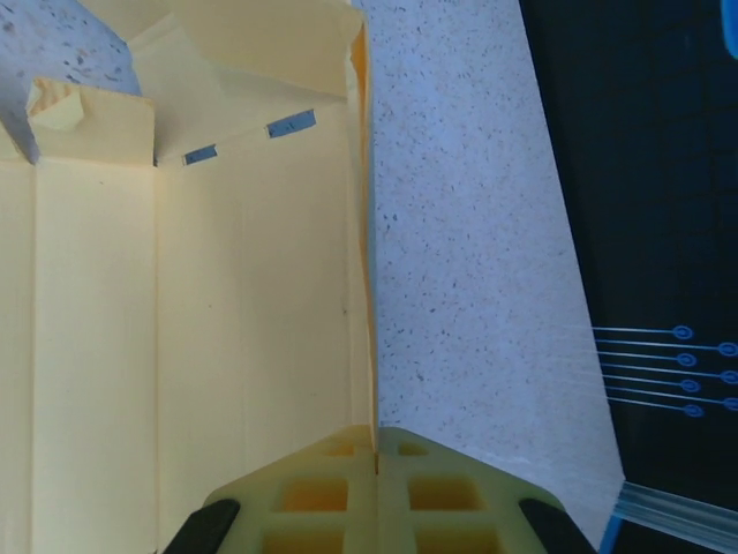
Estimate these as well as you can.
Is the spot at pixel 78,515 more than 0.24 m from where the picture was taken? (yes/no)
no

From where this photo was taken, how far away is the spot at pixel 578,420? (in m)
approximately 0.502 m

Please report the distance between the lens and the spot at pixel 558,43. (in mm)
approximately 432 mm

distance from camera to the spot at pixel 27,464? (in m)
approximately 0.146 m

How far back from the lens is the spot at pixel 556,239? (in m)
approximately 0.463 m

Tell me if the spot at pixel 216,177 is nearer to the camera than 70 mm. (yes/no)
no

